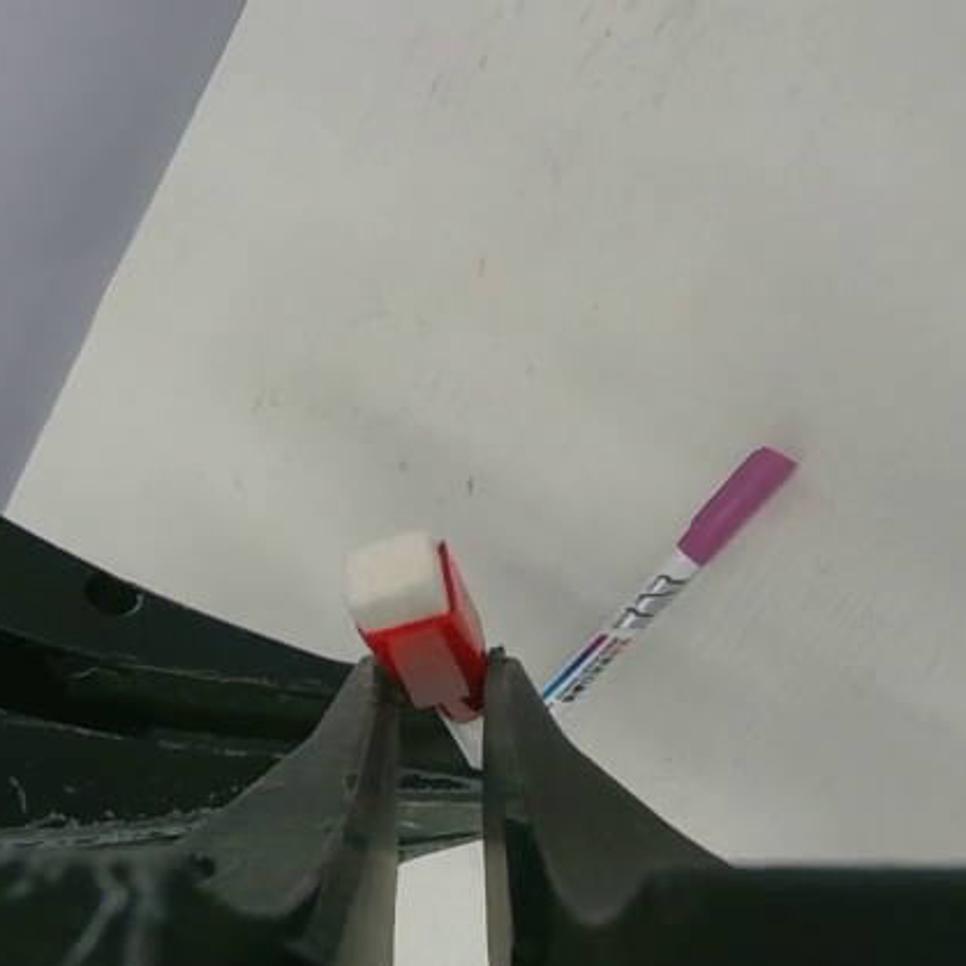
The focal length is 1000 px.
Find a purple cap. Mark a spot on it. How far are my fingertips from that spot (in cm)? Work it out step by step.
Where the fingertips would meet: at (443, 683), depth ~ 14.9 cm
Purple cap: at (766, 467), depth ~ 29.8 cm
Ahead = object depth - fingertip depth = 29.8 - 14.9 = 14.9 cm
Right of the fingertips ~ 9.5 cm
Down from the fingertips ~ -4.6 cm
Straight-line distance = sqrt(ahead**2 + right**2 + down**2) = sqrt(14.9**2 + 9.5**2 + (-4.6)**2) = 18.3 cm
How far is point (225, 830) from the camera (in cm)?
8.5
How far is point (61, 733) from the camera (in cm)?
14.2
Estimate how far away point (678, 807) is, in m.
0.302
